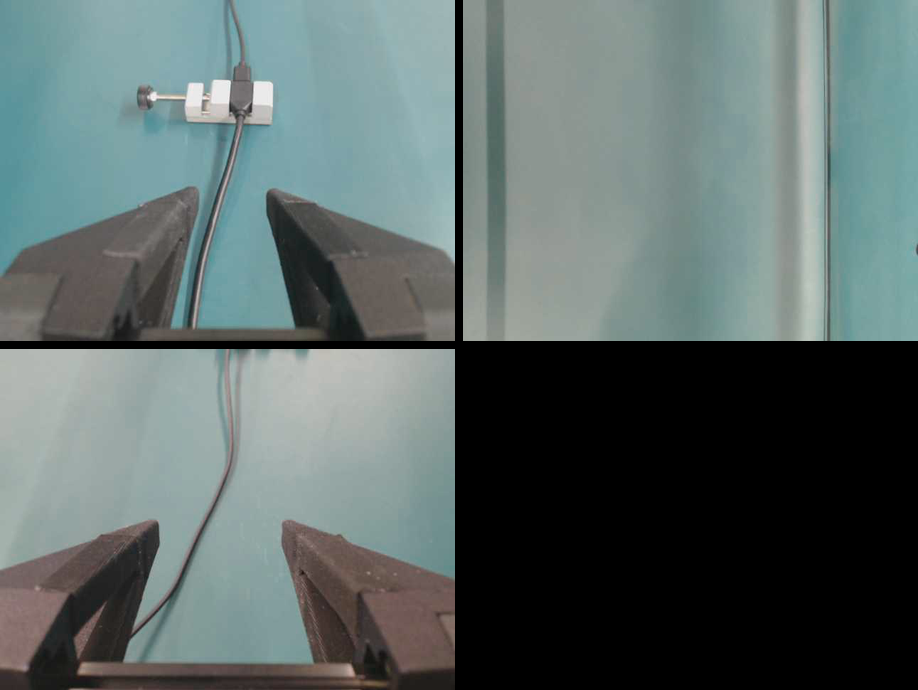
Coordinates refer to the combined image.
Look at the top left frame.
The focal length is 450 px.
Operator: Quick one: depth of the spot at (x=271, y=41)? Give it in cm.
Robot: 38.6 centimetres
Operator: Checking: how far is the plug @ (x=243, y=73) from my camera right now? Give it in cm.
Robot: 32.7 centimetres
Operator: How far off is the spot at (x=300, y=160) from whoever took this picture? Give it in cm.
Robot: 30.9 centimetres
Operator: how far apart the spot at (x=35, y=50) and the plug @ (x=243, y=73)
Give it in cm.
Robot: 18.6 centimetres
Operator: Tell which is farther away: the spot at (x=35, y=50) or the spot at (x=266, y=154).
Robot: the spot at (x=35, y=50)
Operator: Quick one: depth of the spot at (x=348, y=41)? Give it in cm.
Robot: 38.3 centimetres
Operator: How far off is the spot at (x=78, y=83) from whoever took this picture? Give it in cm.
Robot: 35.8 centimetres
